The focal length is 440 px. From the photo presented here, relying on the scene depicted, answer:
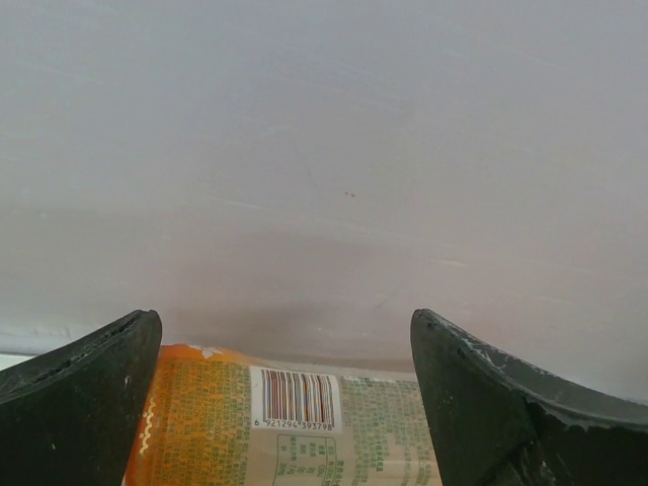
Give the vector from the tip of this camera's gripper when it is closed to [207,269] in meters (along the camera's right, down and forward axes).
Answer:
(-0.030, -0.016, 0.012)

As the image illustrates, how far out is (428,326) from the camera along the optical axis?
0.424 feet

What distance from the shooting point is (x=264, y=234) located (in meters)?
0.149

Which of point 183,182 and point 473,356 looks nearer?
point 473,356

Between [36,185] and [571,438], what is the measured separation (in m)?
0.143

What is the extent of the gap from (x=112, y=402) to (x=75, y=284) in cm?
7.0

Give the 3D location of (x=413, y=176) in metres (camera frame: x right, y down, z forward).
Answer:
(0.027, -0.020, 0.136)

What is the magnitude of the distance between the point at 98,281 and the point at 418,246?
0.120 metres

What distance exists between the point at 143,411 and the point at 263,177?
7.9 centimetres

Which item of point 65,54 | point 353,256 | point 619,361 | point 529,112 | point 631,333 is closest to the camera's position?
point 65,54

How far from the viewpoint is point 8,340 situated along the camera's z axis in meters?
0.179

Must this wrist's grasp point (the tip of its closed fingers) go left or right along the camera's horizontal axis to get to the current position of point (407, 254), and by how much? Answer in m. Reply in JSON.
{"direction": "right", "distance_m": 0.044}

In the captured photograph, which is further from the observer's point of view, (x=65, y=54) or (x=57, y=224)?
(x=57, y=224)

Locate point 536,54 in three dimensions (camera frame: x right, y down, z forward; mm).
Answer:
(53, -47, 111)

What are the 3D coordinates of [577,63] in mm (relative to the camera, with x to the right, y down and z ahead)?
(65, -46, 114)

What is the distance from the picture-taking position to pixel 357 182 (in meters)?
0.136

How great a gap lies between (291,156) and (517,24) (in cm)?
6.5

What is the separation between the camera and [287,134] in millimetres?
121

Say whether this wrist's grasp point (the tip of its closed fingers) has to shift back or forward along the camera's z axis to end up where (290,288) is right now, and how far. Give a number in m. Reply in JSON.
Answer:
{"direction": "forward", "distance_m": 0.025}

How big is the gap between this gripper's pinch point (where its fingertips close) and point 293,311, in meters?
0.037

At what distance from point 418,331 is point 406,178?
0.159 feet

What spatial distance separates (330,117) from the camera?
0.119 m

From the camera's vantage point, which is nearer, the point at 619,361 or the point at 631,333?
the point at 631,333

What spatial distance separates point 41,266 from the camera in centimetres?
15.1

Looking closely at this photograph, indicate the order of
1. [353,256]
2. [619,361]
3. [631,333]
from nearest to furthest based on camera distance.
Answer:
[353,256]
[631,333]
[619,361]

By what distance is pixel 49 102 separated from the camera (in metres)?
0.107

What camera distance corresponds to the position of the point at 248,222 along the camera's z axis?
0.473ft
